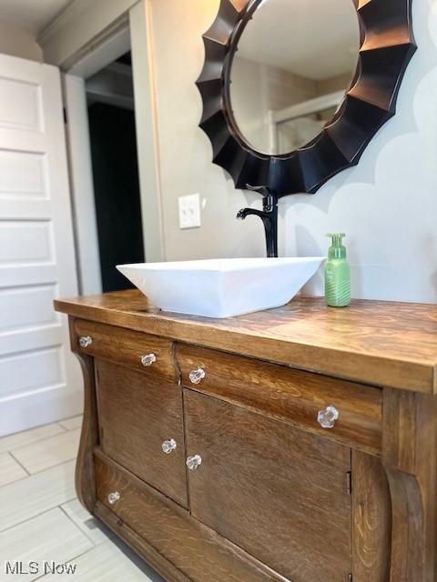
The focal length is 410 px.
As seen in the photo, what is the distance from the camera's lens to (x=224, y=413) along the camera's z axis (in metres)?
0.91

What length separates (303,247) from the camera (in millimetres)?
1282

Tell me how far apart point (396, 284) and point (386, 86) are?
49cm

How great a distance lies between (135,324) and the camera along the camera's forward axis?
104cm

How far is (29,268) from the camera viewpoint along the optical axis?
2252 millimetres

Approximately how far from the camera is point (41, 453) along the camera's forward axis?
203 centimetres

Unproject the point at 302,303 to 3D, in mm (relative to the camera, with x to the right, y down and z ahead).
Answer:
(225, 33, 1110)

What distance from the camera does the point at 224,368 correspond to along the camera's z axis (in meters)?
0.86

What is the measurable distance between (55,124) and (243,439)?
2138 mm

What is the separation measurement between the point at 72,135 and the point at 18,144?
32cm

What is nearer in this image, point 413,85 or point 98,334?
point 413,85

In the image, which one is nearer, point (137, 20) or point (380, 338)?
point (380, 338)

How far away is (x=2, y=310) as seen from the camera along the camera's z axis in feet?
7.18

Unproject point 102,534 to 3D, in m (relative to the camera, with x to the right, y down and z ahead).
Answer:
(-0.40, 0.84, 1.44)

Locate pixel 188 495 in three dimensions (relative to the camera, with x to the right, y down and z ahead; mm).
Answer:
(-74, 512, 1039)

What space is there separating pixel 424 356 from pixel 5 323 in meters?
2.17

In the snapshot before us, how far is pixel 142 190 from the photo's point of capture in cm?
184

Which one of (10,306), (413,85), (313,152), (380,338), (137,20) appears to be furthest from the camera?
(10,306)

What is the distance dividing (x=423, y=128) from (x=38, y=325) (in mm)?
2090

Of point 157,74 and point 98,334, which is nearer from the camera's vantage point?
point 98,334

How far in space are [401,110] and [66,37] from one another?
1.93 meters

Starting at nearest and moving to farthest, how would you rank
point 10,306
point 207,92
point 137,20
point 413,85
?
point 413,85 < point 207,92 < point 137,20 < point 10,306

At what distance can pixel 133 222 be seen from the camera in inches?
131
